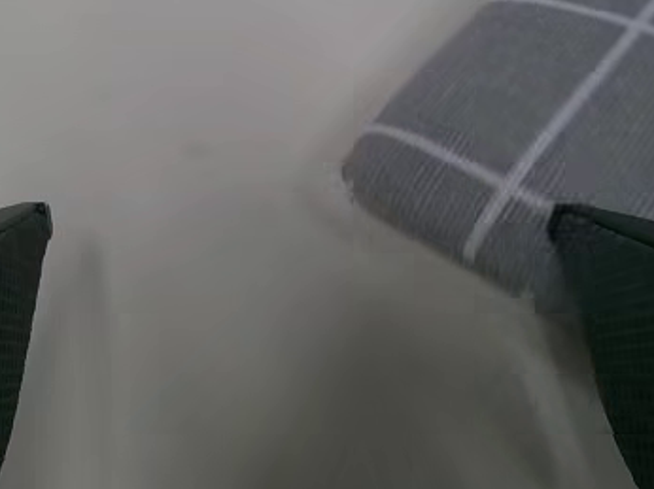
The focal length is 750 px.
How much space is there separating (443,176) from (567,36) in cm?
3.5

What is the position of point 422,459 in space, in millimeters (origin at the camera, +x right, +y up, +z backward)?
(12, -28, -104)

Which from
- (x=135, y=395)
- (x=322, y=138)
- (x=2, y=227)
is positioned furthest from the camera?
(x=322, y=138)

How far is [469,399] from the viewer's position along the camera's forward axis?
109mm

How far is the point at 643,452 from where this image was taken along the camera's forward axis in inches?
3.43

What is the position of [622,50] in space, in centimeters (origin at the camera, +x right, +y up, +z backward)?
(4.7, 3.1, -12.3)

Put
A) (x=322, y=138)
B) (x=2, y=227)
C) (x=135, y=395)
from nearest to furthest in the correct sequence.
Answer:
(x=2, y=227)
(x=135, y=395)
(x=322, y=138)

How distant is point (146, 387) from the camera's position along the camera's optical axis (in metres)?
0.107

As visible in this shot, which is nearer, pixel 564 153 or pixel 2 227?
pixel 2 227

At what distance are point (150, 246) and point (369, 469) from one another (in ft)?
0.153

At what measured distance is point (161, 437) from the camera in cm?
10.3

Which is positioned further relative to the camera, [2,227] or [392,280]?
[392,280]

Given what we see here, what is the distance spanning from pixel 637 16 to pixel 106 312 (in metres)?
0.098

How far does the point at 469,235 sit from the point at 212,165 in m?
0.044

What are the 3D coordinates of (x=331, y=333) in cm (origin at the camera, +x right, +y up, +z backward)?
(0.0, -1.3, -11.2)

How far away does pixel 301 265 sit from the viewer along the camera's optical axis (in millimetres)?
118

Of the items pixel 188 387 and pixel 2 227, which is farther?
pixel 188 387

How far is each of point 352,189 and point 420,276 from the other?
0.68 inches

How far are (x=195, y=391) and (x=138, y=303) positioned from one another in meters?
0.017

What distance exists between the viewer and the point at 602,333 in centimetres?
9.5

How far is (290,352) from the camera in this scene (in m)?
0.110

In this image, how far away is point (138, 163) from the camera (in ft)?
0.411

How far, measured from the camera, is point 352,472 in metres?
0.103
